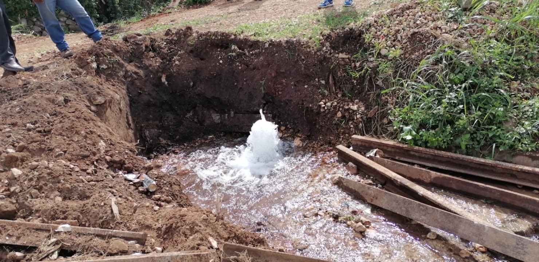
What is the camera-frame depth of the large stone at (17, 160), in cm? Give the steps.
Edges: (1, 162), (30, 156)
Real size across the line of sight: about 29.3 cm
Size in the image = sqrt((30 - 1)^2 + (162 - 156)^2) = 30 px
Focal length: about 300 px
Distance = focal length * real size / size in the image = 300 * 29.3 / 30 = 293.0 cm
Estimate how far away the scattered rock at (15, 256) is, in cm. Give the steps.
Edges: (7, 256), (25, 256)
Real size across the line of sight: about 12.7 cm
Size in the image = 25 - 7 = 18 px
Distance = focal length * real size / size in the image = 300 * 12.7 / 18 = 211.7 cm
